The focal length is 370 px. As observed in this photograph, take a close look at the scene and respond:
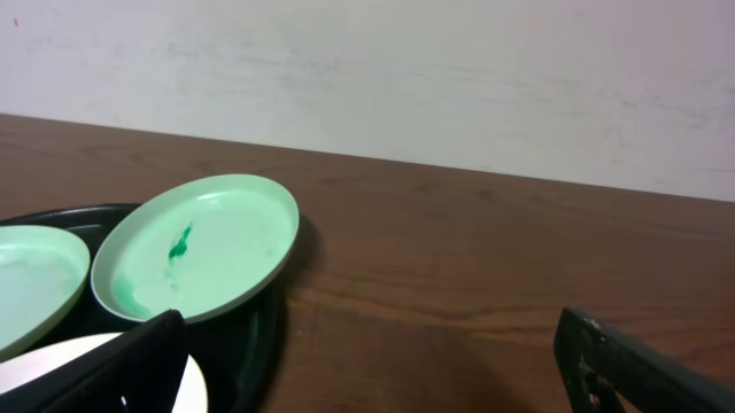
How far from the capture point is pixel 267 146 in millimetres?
647

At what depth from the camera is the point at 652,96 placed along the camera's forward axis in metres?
0.520

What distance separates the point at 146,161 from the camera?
0.567 metres

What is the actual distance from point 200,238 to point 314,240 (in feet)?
0.387

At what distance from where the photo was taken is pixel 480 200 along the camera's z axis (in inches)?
20.70

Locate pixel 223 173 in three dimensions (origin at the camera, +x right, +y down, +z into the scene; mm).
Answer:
(-206, -46, 545)

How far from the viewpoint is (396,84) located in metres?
0.566

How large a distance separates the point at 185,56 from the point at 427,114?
397 mm

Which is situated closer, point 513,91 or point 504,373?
point 504,373

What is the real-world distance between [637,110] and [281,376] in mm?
586

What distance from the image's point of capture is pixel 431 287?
14.39 inches

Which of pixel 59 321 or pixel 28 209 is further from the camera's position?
pixel 28 209

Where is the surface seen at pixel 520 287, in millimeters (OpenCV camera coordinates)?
(157, 83, 372)

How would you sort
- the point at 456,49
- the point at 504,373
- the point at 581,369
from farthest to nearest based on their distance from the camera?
the point at 456,49, the point at 504,373, the point at 581,369

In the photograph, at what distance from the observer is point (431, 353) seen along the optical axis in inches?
11.70

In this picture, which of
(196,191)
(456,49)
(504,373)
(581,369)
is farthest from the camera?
(456,49)

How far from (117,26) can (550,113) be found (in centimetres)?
68.5

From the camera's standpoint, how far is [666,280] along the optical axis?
1.298ft

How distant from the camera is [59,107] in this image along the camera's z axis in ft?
2.213

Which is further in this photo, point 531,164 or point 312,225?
point 531,164

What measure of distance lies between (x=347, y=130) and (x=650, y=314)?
1.505 feet

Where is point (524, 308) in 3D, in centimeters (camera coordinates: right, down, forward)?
(15.0, 9.7, 34.8)

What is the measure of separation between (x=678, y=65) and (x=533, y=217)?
0.934 ft
